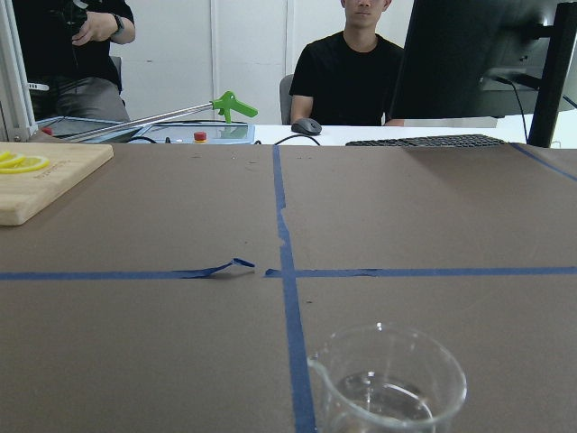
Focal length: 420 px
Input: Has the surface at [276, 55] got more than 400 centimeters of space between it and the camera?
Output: No.
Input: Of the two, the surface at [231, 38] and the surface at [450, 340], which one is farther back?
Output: The surface at [231, 38].
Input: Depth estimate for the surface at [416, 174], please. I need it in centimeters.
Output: 56.4 centimeters.
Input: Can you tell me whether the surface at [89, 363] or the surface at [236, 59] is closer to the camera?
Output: The surface at [89, 363].
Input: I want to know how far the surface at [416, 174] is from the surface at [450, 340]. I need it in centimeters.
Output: 34.5 centimeters.
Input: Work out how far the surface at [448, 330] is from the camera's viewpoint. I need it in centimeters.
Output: 26.2 centimeters.
